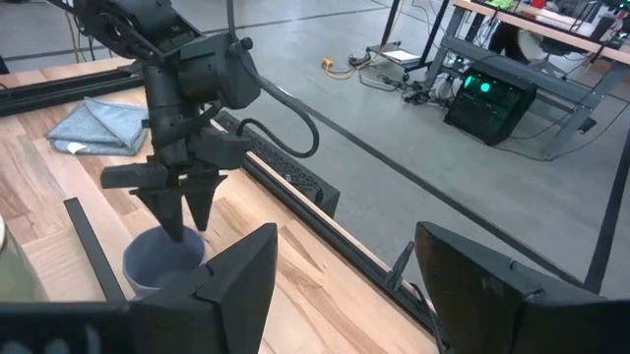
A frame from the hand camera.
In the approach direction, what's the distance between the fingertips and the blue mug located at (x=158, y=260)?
0.245 metres
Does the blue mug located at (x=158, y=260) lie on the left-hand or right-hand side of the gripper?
left
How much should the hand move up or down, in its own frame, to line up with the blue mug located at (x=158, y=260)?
0.183 metres down
